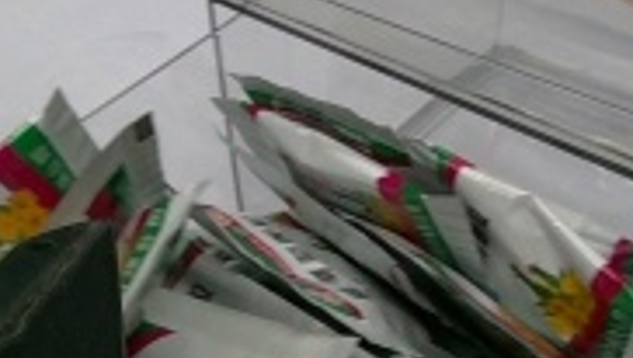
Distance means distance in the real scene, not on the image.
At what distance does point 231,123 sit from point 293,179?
0.03m

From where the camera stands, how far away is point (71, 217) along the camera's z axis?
15.2cm

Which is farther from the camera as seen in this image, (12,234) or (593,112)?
(593,112)

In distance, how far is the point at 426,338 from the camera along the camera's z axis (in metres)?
0.18

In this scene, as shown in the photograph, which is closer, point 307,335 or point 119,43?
point 307,335

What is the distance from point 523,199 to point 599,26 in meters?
0.19

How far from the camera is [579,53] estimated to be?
1.173 ft

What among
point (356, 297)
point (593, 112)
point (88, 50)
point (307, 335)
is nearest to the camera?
point (307, 335)

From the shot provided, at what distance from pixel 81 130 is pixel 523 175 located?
102 millimetres

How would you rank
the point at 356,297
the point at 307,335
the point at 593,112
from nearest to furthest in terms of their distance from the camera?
the point at 307,335 < the point at 356,297 < the point at 593,112

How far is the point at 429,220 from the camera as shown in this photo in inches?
7.41

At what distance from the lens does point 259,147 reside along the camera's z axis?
0.706 feet

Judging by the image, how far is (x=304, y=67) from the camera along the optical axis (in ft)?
0.66

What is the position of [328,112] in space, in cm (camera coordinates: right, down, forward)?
(0.3, -1.7, 20.0)

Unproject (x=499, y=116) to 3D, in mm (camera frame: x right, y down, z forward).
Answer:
(41, -14, 168)

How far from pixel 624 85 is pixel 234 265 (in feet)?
0.80

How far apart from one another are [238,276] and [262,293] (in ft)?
0.03

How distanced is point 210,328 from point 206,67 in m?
0.08

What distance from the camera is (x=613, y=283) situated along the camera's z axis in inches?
6.69

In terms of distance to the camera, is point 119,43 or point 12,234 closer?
point 12,234

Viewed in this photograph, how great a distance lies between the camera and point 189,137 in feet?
0.70

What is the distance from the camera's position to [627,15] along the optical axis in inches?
13.05

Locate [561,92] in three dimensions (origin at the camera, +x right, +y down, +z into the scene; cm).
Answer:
(11.6, -4.1, 35.7)
